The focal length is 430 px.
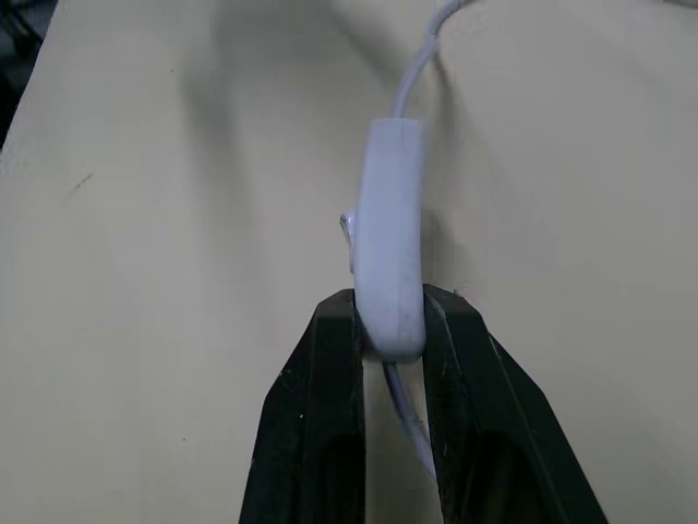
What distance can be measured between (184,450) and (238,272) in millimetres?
57

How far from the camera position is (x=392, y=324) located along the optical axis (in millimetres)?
82

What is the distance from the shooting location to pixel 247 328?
133 mm

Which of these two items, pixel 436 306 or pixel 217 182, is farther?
pixel 217 182

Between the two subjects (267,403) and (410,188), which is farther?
(410,188)

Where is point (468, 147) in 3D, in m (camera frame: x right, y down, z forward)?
(0.047, -0.043, 0.161)

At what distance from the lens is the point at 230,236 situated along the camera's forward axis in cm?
15.5

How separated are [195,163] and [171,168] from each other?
1.0 cm

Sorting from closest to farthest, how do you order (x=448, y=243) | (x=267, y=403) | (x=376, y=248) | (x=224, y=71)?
(x=267, y=403) < (x=376, y=248) < (x=448, y=243) < (x=224, y=71)

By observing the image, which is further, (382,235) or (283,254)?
(283,254)

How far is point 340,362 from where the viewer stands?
6.8 cm

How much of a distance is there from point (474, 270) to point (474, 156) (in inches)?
2.00

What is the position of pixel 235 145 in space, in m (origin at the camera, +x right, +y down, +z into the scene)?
(-0.046, -0.049, 0.183)

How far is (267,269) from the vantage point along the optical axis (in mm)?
145

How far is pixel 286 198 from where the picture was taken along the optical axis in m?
0.16

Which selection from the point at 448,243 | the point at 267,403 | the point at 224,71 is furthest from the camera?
the point at 224,71

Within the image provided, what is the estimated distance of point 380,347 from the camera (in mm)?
82

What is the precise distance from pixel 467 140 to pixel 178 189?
115 millimetres

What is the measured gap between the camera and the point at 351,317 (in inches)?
3.01

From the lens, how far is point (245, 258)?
14.9cm

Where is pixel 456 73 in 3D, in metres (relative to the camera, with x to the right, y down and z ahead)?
(0.049, -0.081, 0.185)
